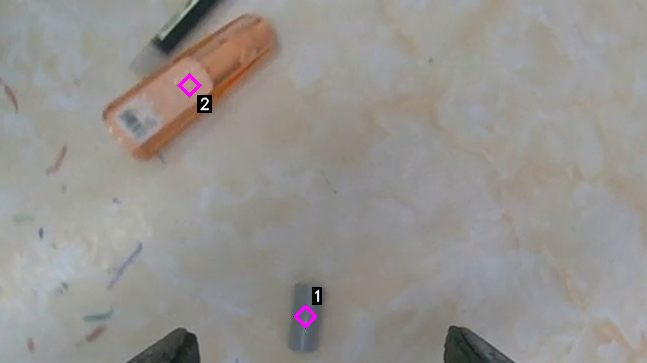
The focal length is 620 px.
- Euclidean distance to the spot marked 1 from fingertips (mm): 136
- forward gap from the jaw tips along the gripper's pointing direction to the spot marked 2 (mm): 153
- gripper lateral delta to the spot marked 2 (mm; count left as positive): +61
